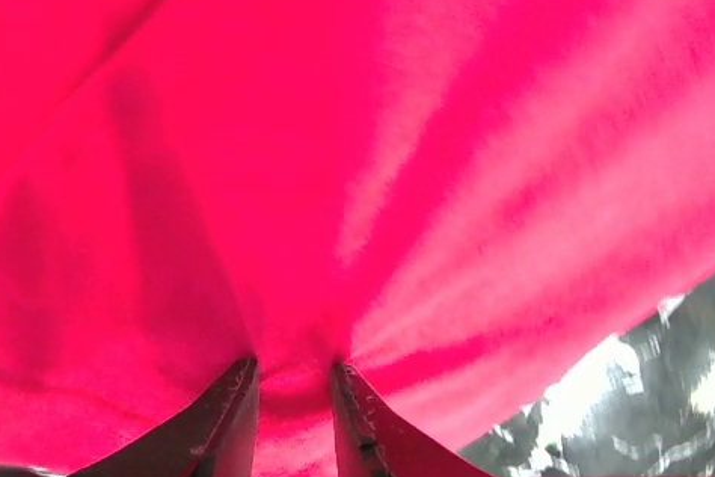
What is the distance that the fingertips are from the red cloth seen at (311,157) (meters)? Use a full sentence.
The red cloth seen at (311,157) is located 0.058 meters from the end effector's fingertips.

